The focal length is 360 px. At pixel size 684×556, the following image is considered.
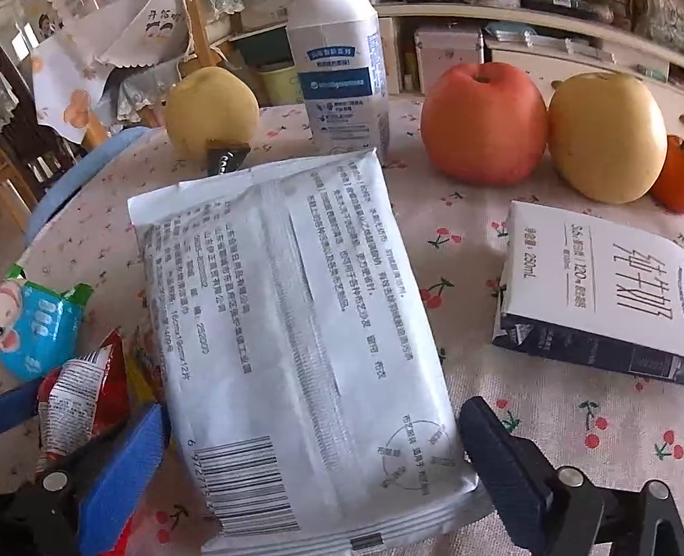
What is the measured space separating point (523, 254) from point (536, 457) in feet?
0.232

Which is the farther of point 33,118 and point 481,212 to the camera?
point 33,118

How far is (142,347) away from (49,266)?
17.8cm

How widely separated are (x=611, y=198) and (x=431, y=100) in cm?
11.9

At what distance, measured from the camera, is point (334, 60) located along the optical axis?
174 mm

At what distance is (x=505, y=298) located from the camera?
11.2 cm

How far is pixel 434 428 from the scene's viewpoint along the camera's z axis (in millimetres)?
92

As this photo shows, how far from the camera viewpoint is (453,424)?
9.5 cm

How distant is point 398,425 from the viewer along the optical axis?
3.61 inches

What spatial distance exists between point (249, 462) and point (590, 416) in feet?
0.391

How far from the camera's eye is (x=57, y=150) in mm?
996

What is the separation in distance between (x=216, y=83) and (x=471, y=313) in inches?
9.34

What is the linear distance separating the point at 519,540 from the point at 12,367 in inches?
9.90

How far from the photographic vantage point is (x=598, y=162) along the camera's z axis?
0.502ft

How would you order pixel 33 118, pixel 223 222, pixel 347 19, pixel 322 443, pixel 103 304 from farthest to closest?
1. pixel 33 118
2. pixel 103 304
3. pixel 347 19
4. pixel 223 222
5. pixel 322 443

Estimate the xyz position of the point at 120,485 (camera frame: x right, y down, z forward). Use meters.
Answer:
(-0.053, 0.050, 0.065)

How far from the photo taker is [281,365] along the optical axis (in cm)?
9.7

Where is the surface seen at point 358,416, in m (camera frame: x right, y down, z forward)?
(0.005, 0.037, 0.092)

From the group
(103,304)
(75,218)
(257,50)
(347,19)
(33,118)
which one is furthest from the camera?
(257,50)

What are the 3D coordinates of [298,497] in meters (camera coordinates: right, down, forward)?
(-0.011, 0.061, 0.086)

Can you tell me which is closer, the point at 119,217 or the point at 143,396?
the point at 143,396

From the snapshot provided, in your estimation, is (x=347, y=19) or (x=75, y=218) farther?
(x=75, y=218)

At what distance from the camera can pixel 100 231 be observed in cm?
24.7
